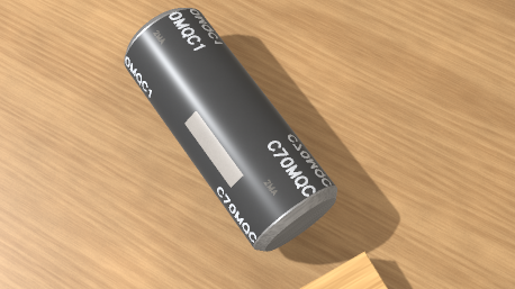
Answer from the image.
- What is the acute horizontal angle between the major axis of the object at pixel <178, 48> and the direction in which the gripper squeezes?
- About 57 deg
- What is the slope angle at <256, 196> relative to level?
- About 26 deg
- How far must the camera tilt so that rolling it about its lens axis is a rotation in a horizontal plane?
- About 18 deg
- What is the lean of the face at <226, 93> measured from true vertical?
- About 75 deg
